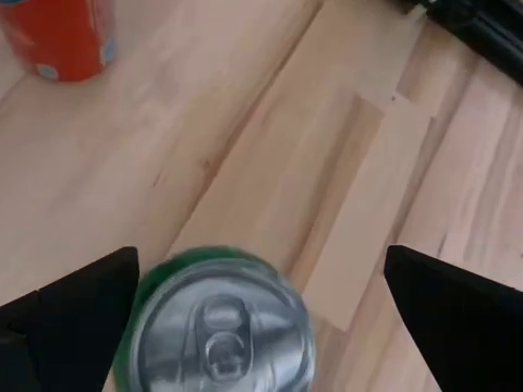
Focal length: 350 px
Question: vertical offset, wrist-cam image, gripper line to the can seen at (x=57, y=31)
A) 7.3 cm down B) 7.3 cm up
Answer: B

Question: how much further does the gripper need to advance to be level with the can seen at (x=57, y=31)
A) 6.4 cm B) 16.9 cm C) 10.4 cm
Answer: C

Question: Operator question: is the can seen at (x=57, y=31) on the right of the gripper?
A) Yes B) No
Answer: B

